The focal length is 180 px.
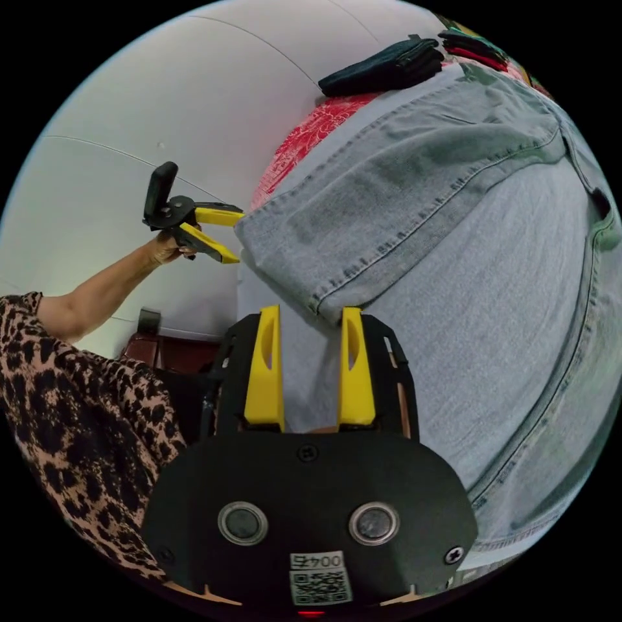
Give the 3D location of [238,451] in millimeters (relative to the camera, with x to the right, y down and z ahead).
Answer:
(-23, 42, 44)

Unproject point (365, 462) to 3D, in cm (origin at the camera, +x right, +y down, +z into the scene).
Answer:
(1.6, 4.3, 4.2)

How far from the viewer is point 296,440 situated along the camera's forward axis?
4.8 centimetres

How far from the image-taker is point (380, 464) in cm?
4.1

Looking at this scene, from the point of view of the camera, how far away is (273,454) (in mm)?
44

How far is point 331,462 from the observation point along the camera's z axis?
0.043m

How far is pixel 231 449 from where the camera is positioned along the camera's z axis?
0.045m

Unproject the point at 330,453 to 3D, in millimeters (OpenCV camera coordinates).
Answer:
(6, 41, 45)

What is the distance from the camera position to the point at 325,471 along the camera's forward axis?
41 millimetres

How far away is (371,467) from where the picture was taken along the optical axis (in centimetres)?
4.0

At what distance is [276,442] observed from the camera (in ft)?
0.156

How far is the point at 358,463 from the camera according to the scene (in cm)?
4.2
